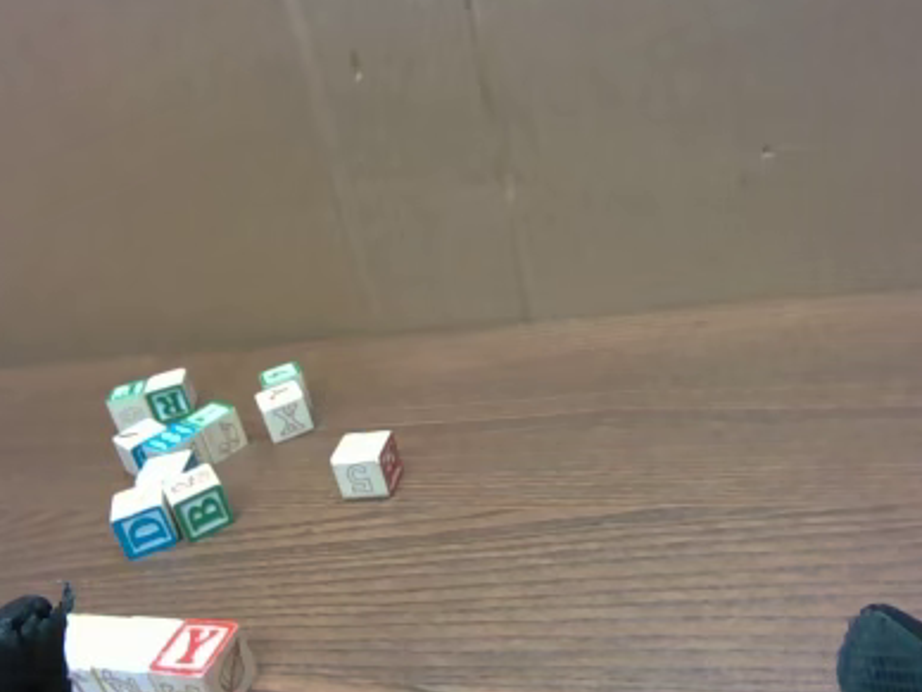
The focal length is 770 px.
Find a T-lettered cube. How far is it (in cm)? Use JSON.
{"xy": [367, 457], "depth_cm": 45.4}
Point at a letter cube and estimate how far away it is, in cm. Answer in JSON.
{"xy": [143, 529], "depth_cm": 45.6}
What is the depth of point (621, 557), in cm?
37.4
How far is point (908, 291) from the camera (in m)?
0.559
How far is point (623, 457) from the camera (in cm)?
44.8
